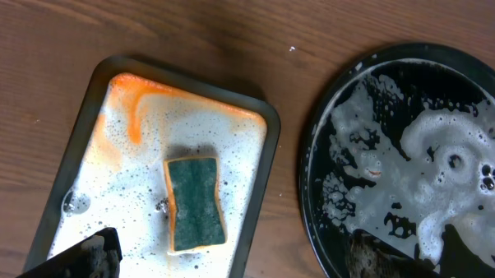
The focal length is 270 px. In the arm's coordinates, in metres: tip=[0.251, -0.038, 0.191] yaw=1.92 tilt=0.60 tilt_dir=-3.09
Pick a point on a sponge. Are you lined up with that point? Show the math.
Sponge: at (191, 172)
Spot straight below the gripper: (198, 202)
Offset right in the picture ≈ -0.007 m
Offset up in the picture ≈ 0.028 m
Picture right, in the arm's axes = (cos(yaw), sin(yaw)) = (cos(1.92), sin(1.92)) = (-0.342, 0.940)
Picture up, in the arm's axes = (-sin(yaw), cos(yaw)) = (-0.940, -0.342)
Move = offset right × picture right + offset up × picture up = -0.007 × (-0.342, 0.940) + 0.028 × (-0.940, -0.342) = (-0.024, -0.016) m
New position = tip + move = (0.251, -0.038) + (-0.024, -0.016) = (0.227, -0.054) m
Distance to move = √((-0.024)² + (-0.016)²) = 0.029 m
Lined up (within 0.02 m)? 0.029 ≥ 0.02, so no
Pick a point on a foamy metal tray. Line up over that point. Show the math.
Foamy metal tray: at (119, 70)
Spot straight below the gripper: (198, 202)
Offset right in the picture ≈ -0.081 m
Offset up in the picture ≈ 0.131 m
Picture right, in the arm's axes = (cos(yaw), sin(yaw)) = (cos(1.92), sin(1.92)) = (-0.342, 0.940)
Picture up, in the arm's axes = (-sin(yaw), cos(yaw)) = (-0.940, -0.342)
Move = offset right × picture right + offset up × picture up = -0.081 × (-0.342, 0.940) + 0.131 × (-0.940, -0.342) = (-0.095, -0.121) m
New position = tip + move = (0.251, -0.038) + (-0.095, -0.121) = (0.156, -0.159) m
Distance to move = √((-0.095)² + (-0.121)²) = 0.154 m
Lined up to begin with (within 0.02 m)? 0.154 ≥ 0.02, so no
